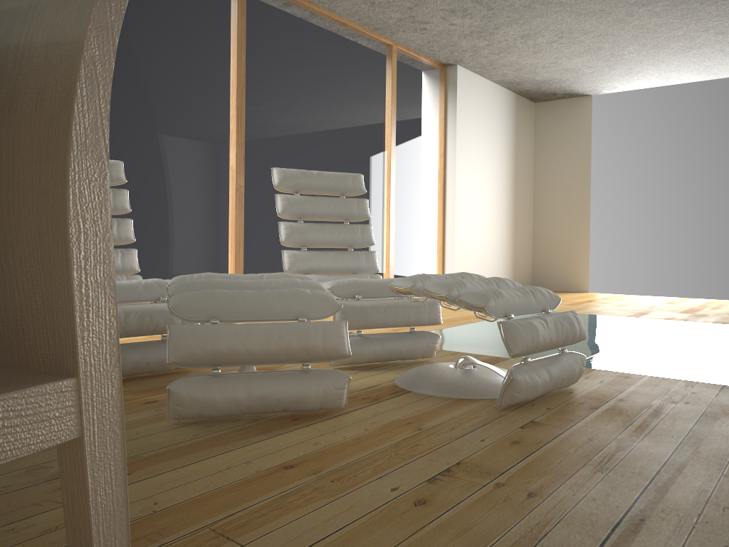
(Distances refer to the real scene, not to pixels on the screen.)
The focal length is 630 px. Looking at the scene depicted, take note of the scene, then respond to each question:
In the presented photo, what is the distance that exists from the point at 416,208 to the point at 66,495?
5.83 m

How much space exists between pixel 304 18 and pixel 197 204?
1817 mm

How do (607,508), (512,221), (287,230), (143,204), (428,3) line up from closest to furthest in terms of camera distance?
(607,508)
(287,230)
(143,204)
(428,3)
(512,221)

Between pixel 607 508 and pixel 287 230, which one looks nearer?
pixel 607 508

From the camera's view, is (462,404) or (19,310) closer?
(19,310)

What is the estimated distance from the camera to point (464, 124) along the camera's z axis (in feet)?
22.1

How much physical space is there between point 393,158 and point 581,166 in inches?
125

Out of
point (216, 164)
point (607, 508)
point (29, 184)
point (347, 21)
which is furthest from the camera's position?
point (347, 21)

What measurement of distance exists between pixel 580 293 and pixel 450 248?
216cm

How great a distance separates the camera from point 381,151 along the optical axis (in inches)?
228

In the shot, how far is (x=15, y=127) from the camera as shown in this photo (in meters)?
0.52

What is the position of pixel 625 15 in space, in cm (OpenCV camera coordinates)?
(212, -195, 513)

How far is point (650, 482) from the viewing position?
148 cm

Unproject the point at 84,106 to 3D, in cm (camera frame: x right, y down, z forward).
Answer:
(-22, -12, 50)

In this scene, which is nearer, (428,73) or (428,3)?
(428,3)

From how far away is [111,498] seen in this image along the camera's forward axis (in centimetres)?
54

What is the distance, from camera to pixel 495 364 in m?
2.95

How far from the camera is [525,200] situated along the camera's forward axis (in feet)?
26.5

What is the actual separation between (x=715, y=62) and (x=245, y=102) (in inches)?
192

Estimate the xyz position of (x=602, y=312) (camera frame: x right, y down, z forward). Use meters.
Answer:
(2.06, 0.50, 5.45)

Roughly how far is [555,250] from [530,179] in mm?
967

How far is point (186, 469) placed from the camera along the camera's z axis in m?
1.53

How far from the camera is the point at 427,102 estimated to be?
21.0 feet
